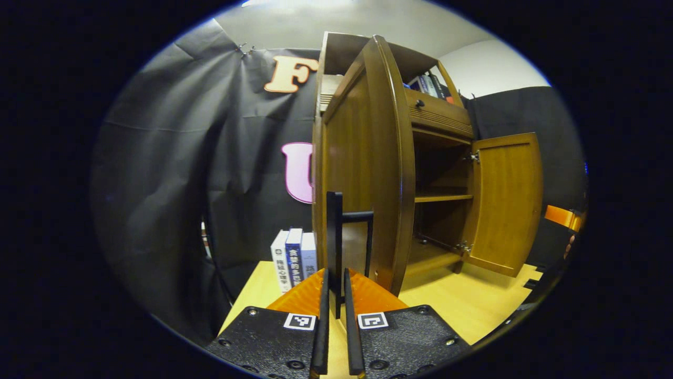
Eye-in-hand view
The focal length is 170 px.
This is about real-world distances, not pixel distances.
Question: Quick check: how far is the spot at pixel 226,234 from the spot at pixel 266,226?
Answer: 19.5 centimeters

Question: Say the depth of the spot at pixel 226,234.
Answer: 53.0 centimeters

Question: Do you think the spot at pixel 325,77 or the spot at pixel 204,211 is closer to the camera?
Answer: the spot at pixel 325,77

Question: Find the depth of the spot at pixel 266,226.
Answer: 69.0 centimeters

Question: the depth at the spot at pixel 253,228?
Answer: 66.1 centimeters

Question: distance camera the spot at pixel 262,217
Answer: 68.0 centimeters

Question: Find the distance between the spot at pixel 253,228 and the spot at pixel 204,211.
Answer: 25.3 centimeters

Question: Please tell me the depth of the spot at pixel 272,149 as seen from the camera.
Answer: 68.0 centimeters

